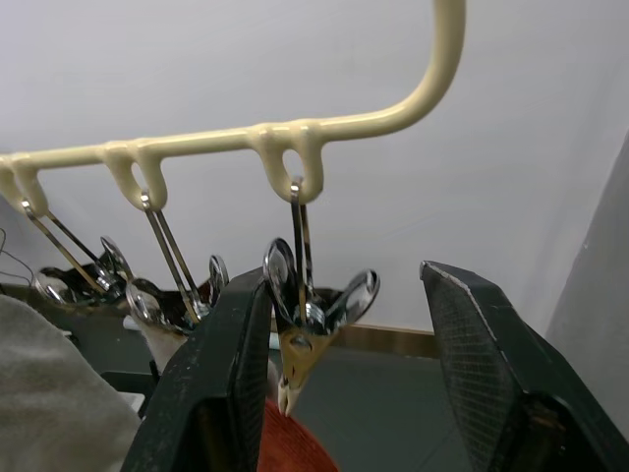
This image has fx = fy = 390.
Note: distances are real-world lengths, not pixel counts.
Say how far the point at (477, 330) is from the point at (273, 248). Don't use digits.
six centimetres
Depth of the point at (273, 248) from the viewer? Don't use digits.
eleven centimetres
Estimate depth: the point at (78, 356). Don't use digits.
twenty-three centimetres
